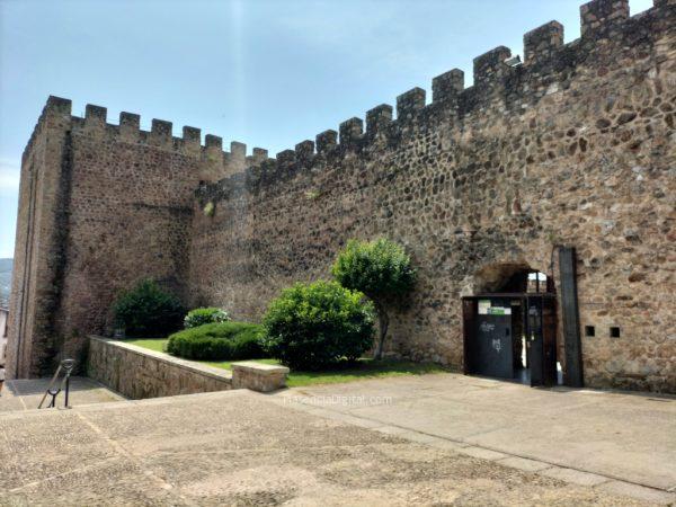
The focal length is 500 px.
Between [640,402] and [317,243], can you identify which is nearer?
[640,402]

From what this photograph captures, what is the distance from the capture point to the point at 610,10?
331 inches

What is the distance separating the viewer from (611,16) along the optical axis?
8422 millimetres

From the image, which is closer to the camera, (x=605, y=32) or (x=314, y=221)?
(x=605, y=32)

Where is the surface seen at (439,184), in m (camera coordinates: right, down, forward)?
(2.38, -1.62, 11.62)

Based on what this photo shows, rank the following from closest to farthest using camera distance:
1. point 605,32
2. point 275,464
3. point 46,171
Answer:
point 275,464 → point 605,32 → point 46,171

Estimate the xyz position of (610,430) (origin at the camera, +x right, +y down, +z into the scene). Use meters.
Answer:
(2.83, 1.85, 5.18)

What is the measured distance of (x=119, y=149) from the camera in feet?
70.1

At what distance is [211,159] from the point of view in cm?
2373

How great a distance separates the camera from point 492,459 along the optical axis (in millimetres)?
4297

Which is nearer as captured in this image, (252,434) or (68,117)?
(252,434)

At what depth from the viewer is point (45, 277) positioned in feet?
63.8

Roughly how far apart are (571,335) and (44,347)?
18947mm

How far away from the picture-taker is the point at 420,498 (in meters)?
3.44

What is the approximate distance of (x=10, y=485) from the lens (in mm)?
3766

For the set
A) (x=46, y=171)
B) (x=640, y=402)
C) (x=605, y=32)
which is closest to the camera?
(x=640, y=402)

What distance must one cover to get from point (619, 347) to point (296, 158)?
11.4 m

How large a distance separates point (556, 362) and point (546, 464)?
16.4 ft

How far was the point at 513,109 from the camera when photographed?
10070 mm

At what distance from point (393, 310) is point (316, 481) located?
8.79 metres

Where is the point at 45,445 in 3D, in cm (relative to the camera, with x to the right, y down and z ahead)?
(-284, 187, 484)

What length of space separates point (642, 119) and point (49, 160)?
798 inches

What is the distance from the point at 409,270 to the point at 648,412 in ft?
20.8
